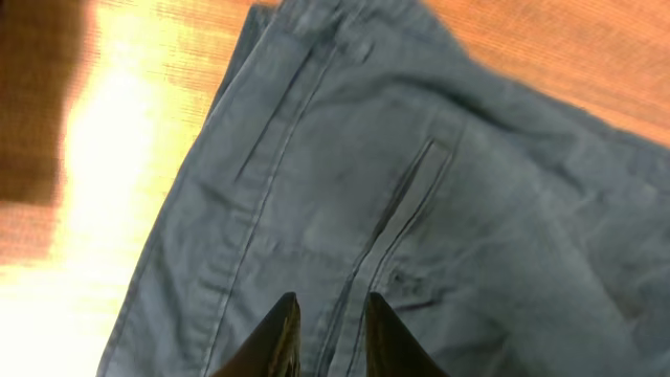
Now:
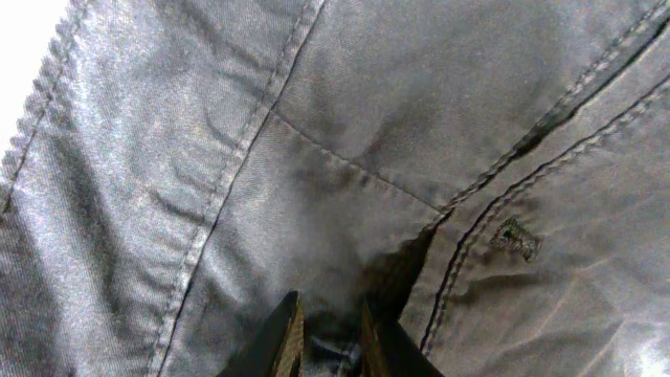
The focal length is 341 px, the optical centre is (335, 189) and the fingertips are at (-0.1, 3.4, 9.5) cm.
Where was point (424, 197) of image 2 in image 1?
[338, 259]
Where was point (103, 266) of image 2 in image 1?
[175, 322]
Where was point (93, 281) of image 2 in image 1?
[171, 330]
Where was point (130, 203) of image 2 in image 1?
[189, 286]
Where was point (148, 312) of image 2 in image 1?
[198, 345]
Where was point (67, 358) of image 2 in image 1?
[159, 368]
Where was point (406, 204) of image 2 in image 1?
[329, 264]
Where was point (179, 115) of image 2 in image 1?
[211, 239]
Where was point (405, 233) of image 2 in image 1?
[335, 283]
